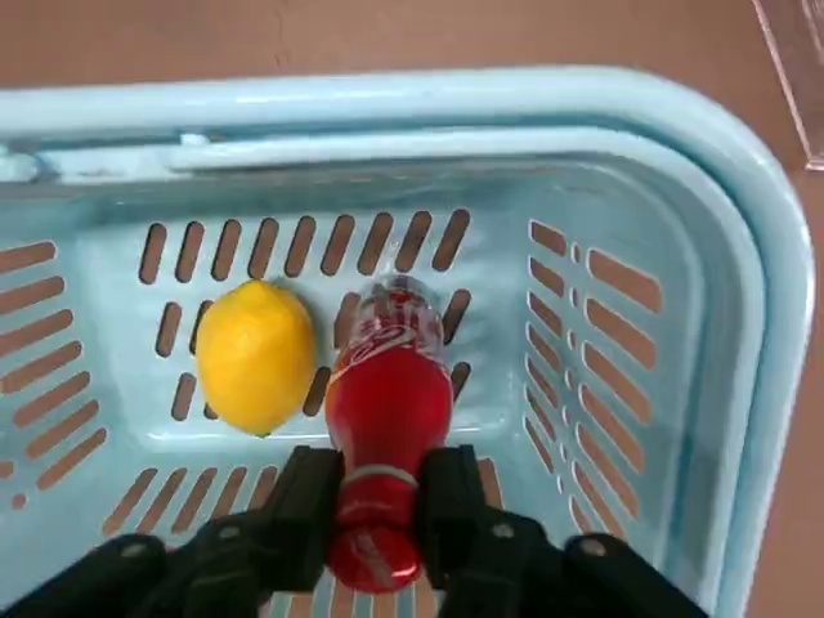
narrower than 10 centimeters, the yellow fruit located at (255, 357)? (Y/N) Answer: Y
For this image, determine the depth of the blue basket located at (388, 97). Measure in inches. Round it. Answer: 4 inches
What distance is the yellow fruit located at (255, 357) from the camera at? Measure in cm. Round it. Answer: 25 centimeters
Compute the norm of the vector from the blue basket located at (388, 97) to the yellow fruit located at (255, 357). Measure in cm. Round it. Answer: 18 centimeters
